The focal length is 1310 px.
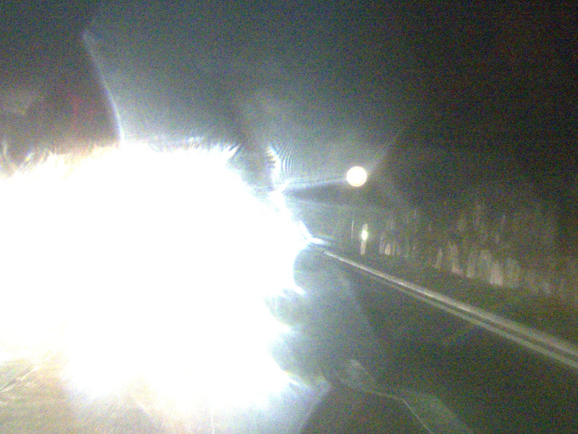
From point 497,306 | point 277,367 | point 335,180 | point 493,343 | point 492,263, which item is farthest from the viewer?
point 335,180

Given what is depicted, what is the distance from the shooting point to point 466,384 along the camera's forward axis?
38.0 feet

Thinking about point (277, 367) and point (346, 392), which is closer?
point (346, 392)

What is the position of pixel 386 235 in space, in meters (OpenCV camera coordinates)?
(3.02, 0.56, 40.46)

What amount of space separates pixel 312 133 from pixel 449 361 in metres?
27.3

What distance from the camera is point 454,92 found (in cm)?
4156

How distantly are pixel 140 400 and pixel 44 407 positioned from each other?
78 centimetres

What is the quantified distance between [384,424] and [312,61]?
31422mm

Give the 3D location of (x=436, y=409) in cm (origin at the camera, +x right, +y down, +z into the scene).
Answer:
(115, 149, 1018)

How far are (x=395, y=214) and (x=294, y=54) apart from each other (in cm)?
578

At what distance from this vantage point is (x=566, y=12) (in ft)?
95.0

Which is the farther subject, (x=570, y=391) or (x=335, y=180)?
(x=335, y=180)

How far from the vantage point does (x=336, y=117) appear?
4039cm

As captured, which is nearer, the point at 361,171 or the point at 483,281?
the point at 483,281

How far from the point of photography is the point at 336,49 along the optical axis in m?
40.2

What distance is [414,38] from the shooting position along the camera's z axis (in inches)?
2005

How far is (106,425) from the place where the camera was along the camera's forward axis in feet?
30.7

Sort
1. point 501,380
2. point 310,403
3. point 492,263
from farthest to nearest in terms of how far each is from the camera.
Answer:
point 492,263 > point 501,380 > point 310,403

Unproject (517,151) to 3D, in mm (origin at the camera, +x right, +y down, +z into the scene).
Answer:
(7668, -2194, 44075)

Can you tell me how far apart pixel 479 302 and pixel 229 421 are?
11.3 metres

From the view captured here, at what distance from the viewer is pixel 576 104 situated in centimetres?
3212

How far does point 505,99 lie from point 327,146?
6029 mm

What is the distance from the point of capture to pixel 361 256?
4035 cm
